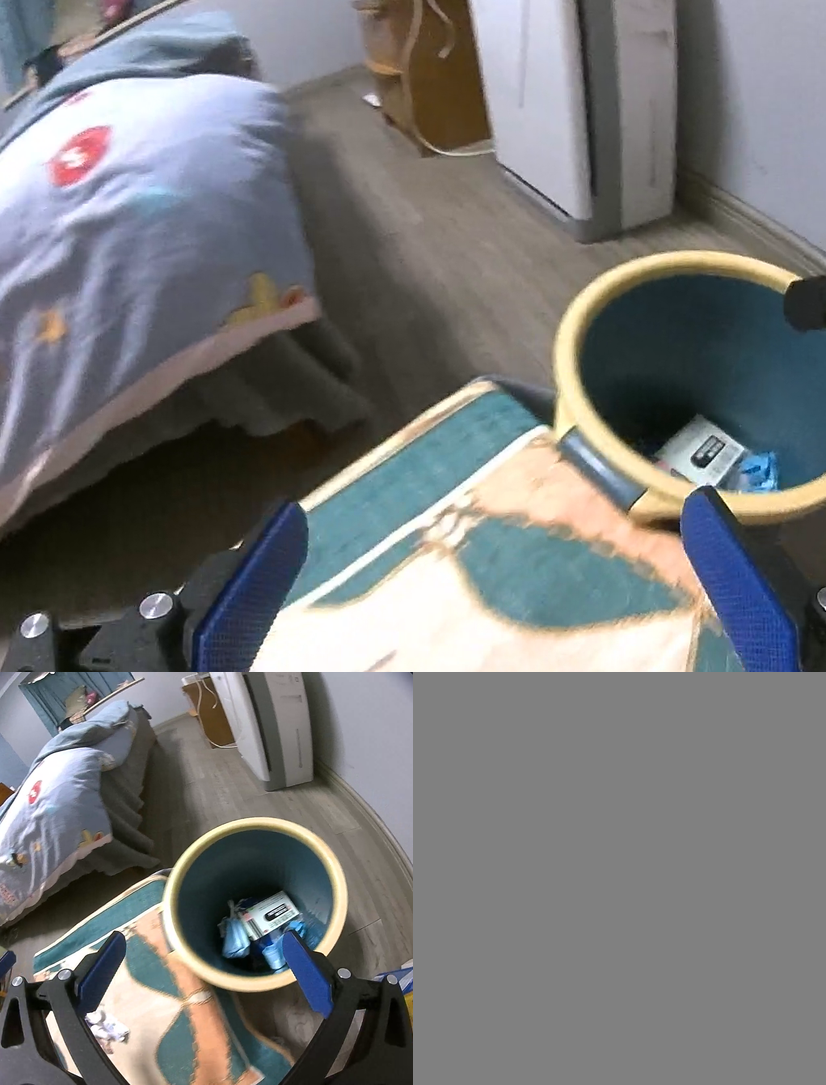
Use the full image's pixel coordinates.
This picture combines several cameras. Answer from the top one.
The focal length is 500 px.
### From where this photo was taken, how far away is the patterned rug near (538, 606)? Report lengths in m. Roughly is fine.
~0.25m

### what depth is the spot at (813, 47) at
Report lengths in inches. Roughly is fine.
~18in

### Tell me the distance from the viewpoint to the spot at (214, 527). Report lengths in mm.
~629mm

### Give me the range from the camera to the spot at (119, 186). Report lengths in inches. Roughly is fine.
~15in

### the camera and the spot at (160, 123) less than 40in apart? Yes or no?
yes

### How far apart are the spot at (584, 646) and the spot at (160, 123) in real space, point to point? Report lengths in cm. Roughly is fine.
~52cm

